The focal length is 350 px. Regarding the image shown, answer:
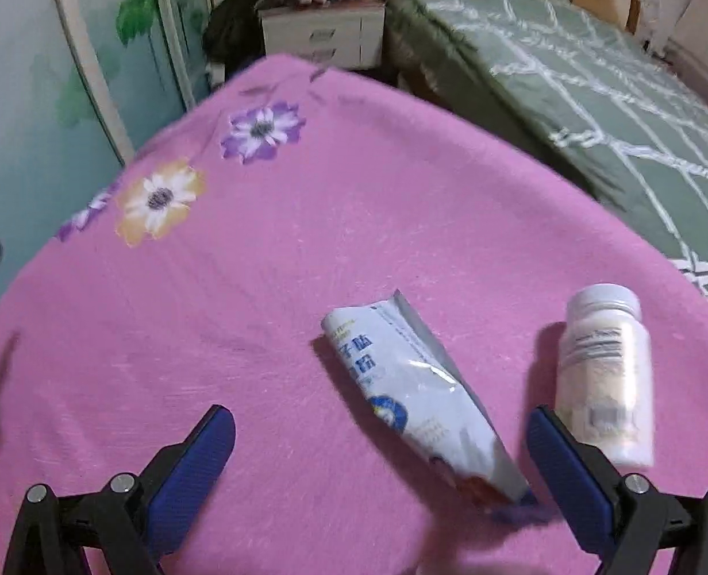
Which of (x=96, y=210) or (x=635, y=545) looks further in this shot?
(x=96, y=210)

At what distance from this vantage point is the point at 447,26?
961mm

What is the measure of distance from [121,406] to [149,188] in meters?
0.152

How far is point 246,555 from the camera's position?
10.8 centimetres

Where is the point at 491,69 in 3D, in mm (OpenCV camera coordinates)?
(356, -598, 766)

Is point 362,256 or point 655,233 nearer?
point 362,256

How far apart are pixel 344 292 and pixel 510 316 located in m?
0.081

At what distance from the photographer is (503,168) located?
0.644 ft

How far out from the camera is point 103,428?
13.3cm

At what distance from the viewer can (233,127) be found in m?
0.239

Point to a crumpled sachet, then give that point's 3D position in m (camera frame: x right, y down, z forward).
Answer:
(418,393), at (0.022, 0.036, 0.115)

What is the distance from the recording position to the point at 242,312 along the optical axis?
16.5cm

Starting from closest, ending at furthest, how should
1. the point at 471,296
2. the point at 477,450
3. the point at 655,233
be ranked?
the point at 477,450, the point at 471,296, the point at 655,233

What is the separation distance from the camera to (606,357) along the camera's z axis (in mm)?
111

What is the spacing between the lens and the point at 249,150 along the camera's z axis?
0.224m

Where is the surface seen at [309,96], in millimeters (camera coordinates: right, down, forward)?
(-36, -148, 244)

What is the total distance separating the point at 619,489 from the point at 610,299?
0.096 m

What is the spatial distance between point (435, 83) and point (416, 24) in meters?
0.370
